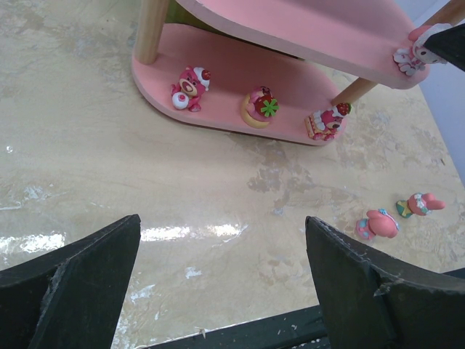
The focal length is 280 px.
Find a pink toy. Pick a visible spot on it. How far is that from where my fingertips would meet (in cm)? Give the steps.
Where the fingertips would meet: at (221, 223), depth: about 14.8 cm
Pink toy: at (192, 85), depth: about 36.1 cm
Forward = object depth - fingertip depth = 36.1 - 14.8 = 21.3 cm
Right of the fingertips: about -4.8 cm
Down from the fingertips: about -14.1 cm
Straight-line distance = sqrt(forward^2 + right^2 + down^2) = sqrt(21.3^2 + (-4.8)^2 + (-14.1)^2) = 26.0 cm
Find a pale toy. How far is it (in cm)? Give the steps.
Position in the image: (259, 108)
Edge pixels: (245, 122), (272, 95)
Size in the image = sqrt((272 - 245)^2 + (122 - 95)^2) = 38 px
Actual size: about 5.5 cm
Distance = focal length * actual size / size in the image = 280 * 5.5 / 38 = 40.5 cm
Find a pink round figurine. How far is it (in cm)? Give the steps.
Position in the image: (380, 223)
Edge pixels: (376, 210), (377, 235)
Size in the image = sqrt((377 - 376)^2 + (235 - 210)^2) = 25 px
Actual size: about 4.0 cm
Distance = focal length * actual size / size in the image = 280 * 4.0 / 25 = 44.8 cm
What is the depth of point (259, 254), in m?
0.396
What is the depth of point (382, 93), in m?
0.690
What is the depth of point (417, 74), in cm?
36.5
